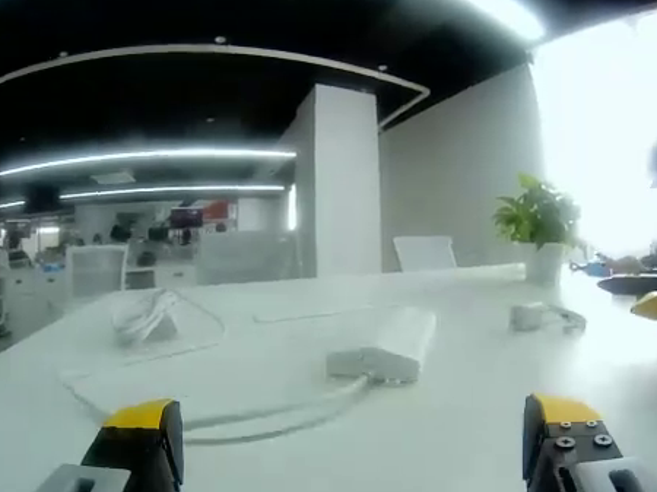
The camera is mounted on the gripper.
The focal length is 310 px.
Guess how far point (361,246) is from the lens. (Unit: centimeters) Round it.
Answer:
~320 cm.
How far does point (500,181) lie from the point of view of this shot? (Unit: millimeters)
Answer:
~2231 mm.
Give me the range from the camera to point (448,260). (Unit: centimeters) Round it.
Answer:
~163 cm.
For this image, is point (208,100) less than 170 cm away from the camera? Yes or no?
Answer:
No.
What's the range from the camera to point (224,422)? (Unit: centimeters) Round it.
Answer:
~20 cm.
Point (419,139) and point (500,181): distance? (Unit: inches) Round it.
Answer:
~48 in.
